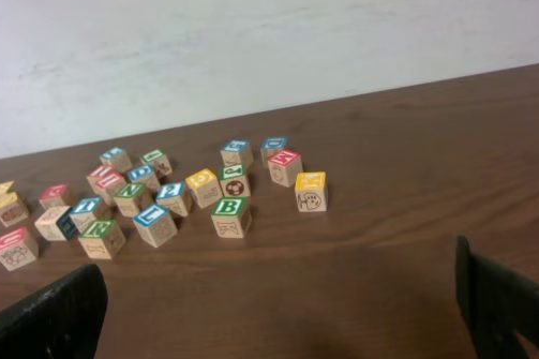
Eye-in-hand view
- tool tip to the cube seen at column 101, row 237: 318 mm
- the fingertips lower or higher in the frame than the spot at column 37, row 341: higher
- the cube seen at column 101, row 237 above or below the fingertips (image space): above
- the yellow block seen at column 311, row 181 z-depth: 366 mm
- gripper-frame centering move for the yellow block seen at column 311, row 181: 38 mm right and 97 mm down
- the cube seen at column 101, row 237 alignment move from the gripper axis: 178 mm left and 145 mm down
